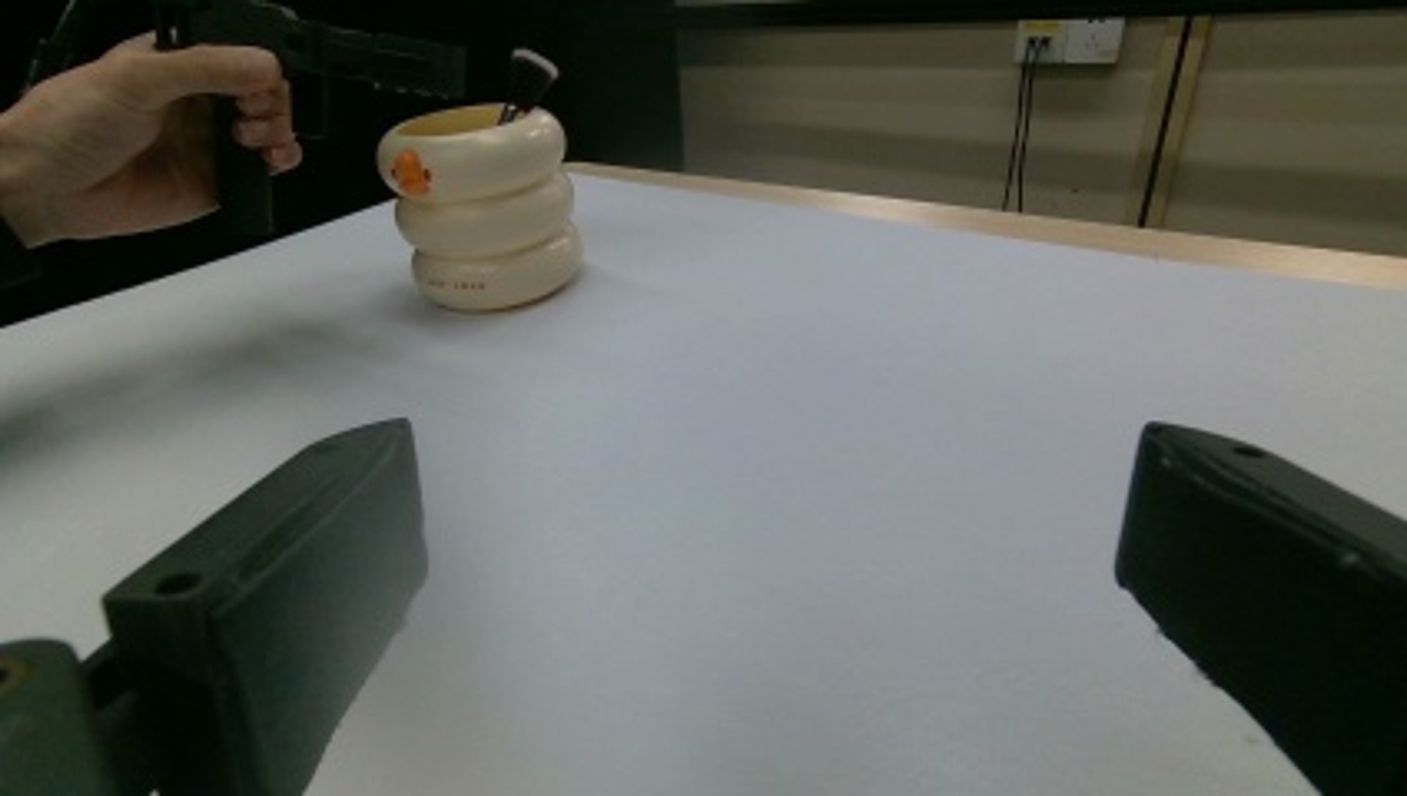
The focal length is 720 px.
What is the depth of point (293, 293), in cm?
47.4
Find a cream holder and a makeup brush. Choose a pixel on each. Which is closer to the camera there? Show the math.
Cream holder: pixel (472, 170), depth ≈ 36.5 cm
Makeup brush: pixel (529, 71), depth ≈ 40.4 cm
Comparison: 36.5 < 40.4
Closer to the camera: cream holder
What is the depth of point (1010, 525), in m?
0.233
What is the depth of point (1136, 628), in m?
0.196
